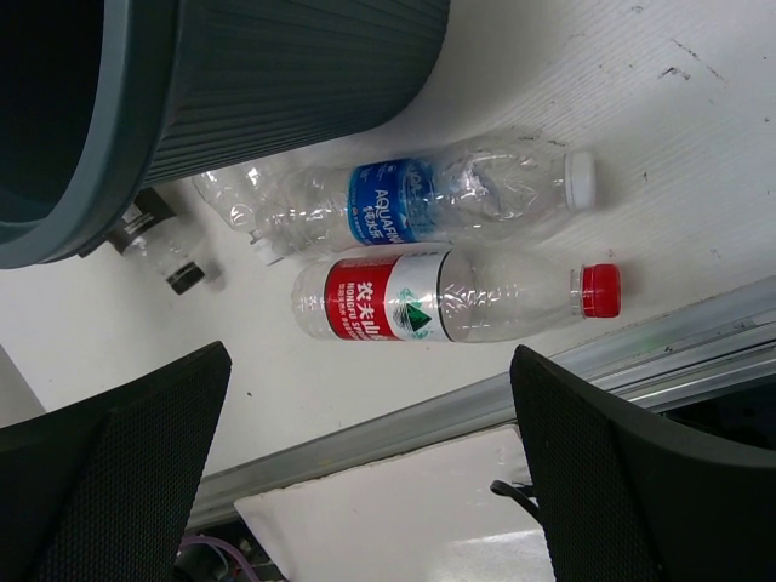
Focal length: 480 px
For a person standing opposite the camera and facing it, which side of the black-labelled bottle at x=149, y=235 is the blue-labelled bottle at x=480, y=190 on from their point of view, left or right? Left.
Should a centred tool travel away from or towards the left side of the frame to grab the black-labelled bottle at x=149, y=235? Towards.
